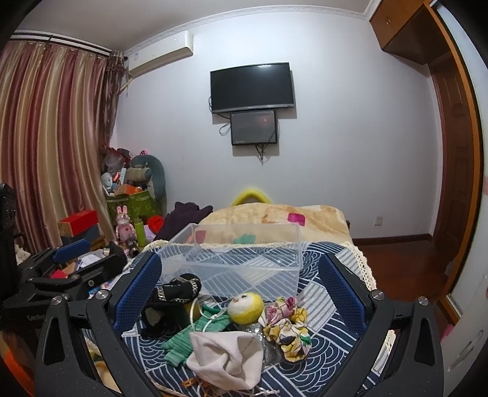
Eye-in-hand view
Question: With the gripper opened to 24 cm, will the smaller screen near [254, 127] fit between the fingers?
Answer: No

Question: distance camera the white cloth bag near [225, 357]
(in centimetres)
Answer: 12.3 cm

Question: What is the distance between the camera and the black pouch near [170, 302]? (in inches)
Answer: 7.9 in

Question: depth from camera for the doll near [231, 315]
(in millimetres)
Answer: 209 mm

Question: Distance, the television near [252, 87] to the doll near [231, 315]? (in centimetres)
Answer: 163.4 cm

